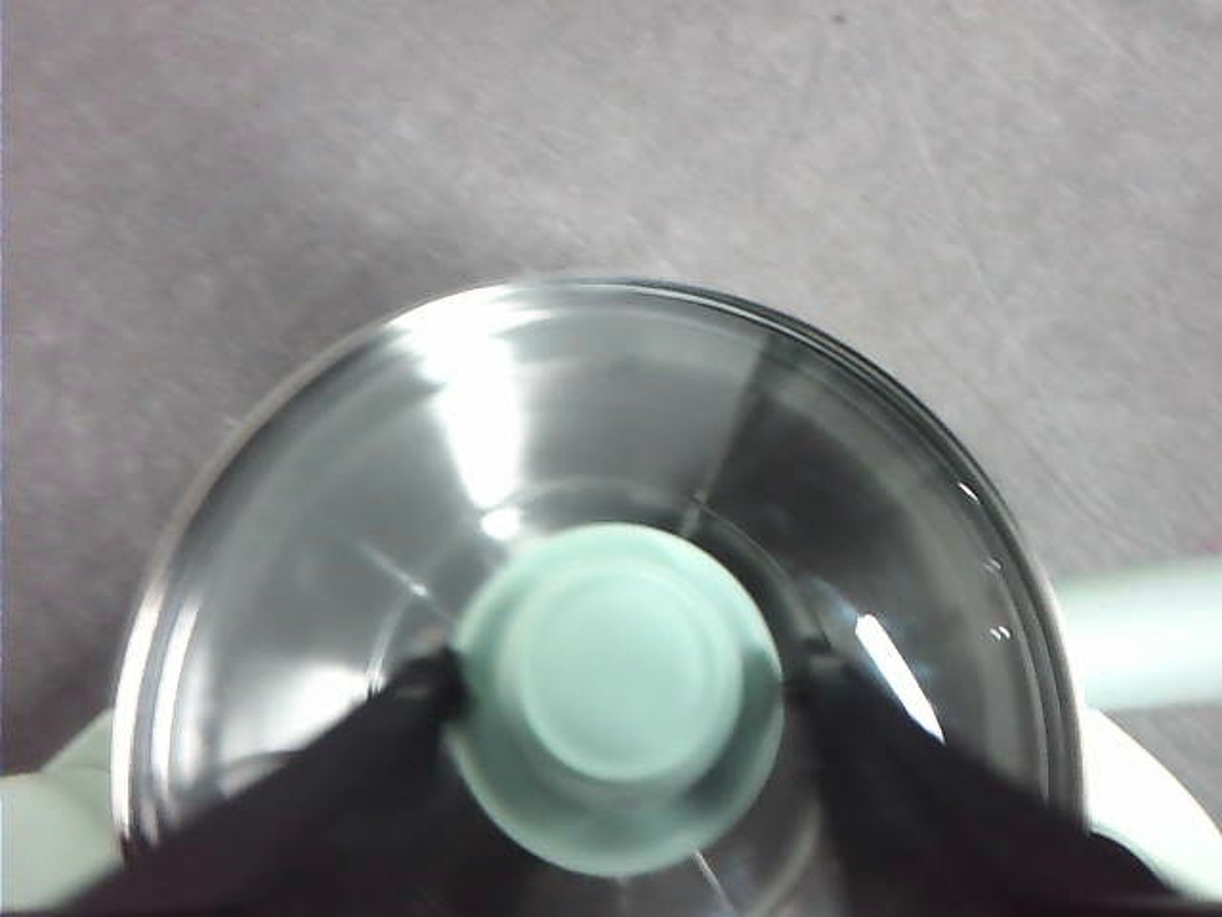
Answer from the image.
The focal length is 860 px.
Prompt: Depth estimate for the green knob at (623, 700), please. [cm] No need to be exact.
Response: Roughly 11 centimetres from the viewpoint.

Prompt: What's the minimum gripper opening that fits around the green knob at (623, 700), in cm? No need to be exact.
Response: Maybe 5 centimetres.

